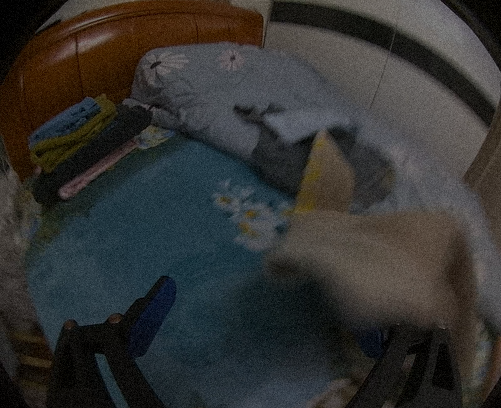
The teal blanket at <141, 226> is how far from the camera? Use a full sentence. The distance from the camera to the teal blanket at <141, 226> comes out to 33.5 cm.
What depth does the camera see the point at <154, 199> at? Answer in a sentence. The distance between the lens and the point at <154, 199> is 38.1 cm.
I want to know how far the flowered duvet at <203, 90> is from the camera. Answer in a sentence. Along the camera's viewing axis, the flowered duvet at <203, 90> is 57.9 cm out.
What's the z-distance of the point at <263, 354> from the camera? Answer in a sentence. The range from the camera to the point at <263, 354> is 22.7 cm.
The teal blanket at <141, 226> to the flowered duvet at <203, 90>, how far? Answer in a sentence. The teal blanket at <141, 226> and the flowered duvet at <203, 90> sit about 54.6 cm from each other.
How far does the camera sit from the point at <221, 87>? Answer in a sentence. The picture puts the point at <221, 87> at a depth of 63.4 cm.
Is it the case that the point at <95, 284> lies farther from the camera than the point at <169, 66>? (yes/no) no
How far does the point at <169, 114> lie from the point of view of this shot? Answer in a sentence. From where the picture was taken, the point at <169, 114> is about 56.3 cm away.
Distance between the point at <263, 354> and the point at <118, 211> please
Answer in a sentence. Going straight from the point at <263, 354> to the point at <118, 211> covers 39.1 cm.
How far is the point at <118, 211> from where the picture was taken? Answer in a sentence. Seen from the camera, the point at <118, 211> lies at a depth of 34.7 cm.
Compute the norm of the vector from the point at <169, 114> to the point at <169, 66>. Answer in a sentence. The point at <169, 114> and the point at <169, 66> sit about 22.7 cm from each other.
